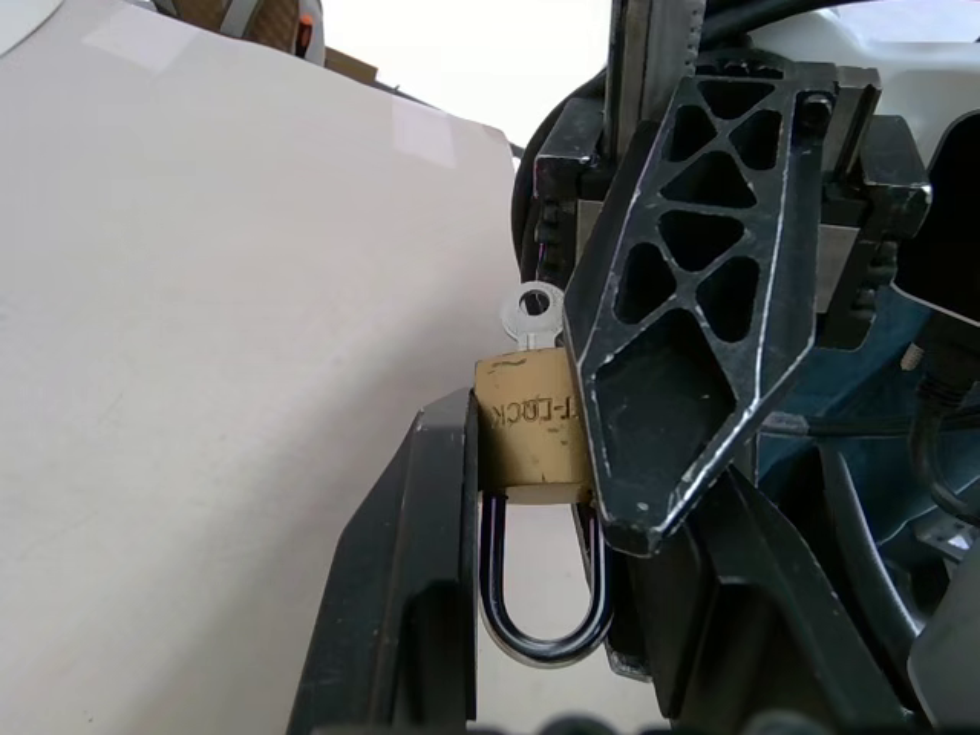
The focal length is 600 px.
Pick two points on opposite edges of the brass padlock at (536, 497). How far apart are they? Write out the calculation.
Real size: about 6.2 cm
Endpoints: (517, 291), (552, 664)
Size in the image = sqrt((552 - 517)^2 + (664 - 291)^2) = 375 px
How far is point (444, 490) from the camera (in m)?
0.071
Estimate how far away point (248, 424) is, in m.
0.259
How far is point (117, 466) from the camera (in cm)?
22.3
